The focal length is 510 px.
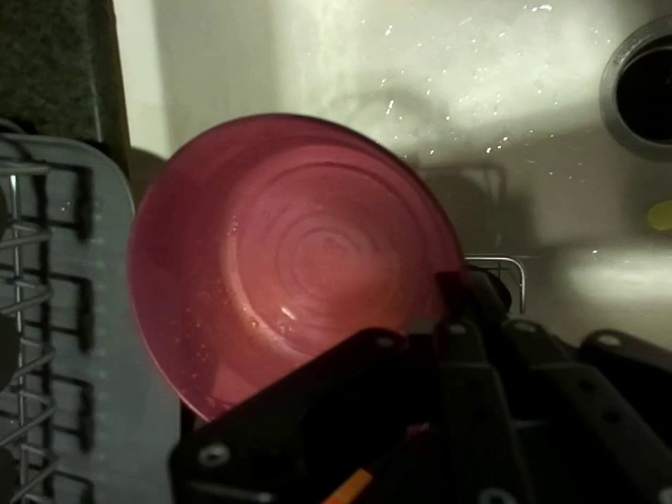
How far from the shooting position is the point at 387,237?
7.56 inches

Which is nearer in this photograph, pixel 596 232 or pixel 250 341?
pixel 250 341

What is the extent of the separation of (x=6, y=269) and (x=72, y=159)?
0.251 feet

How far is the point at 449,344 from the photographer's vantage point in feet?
0.390

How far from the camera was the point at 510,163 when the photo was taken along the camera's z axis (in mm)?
446

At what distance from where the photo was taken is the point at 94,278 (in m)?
0.292

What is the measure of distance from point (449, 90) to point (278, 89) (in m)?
0.154

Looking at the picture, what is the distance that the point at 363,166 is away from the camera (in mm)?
182

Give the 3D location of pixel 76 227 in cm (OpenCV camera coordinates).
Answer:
(-14.2, -1.3, 29.1)

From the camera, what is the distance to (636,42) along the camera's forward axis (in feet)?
1.324

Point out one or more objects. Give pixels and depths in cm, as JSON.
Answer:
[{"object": "purple bowl", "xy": [311, 246], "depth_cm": 20.4}]

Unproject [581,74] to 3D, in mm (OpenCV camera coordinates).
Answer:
(205, -148, 419)

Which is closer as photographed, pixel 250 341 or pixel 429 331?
pixel 429 331

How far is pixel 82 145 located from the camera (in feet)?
0.921

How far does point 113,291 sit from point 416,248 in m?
0.184

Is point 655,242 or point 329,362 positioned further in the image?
point 655,242

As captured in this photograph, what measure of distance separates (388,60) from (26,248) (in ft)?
1.067

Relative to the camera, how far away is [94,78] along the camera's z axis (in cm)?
30.9
